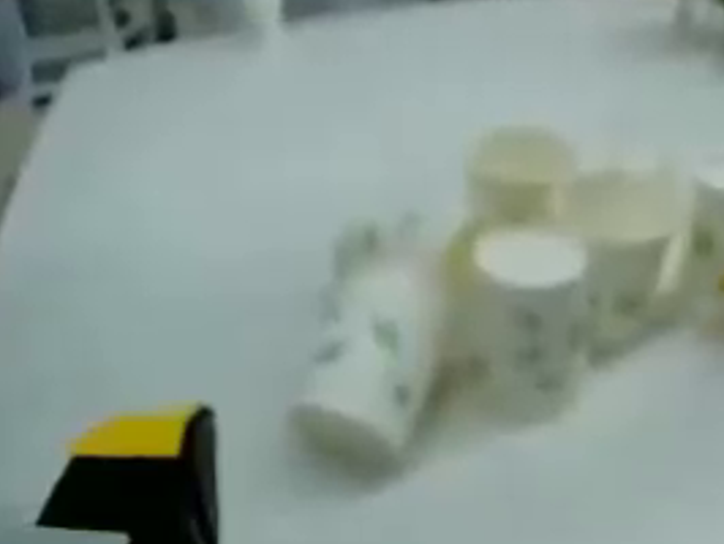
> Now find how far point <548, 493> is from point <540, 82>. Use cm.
55.0 cm
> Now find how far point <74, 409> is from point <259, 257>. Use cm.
17.2 cm
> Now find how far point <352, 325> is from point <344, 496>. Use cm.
7.9 cm
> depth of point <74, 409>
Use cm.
Depth: 30.1 cm.
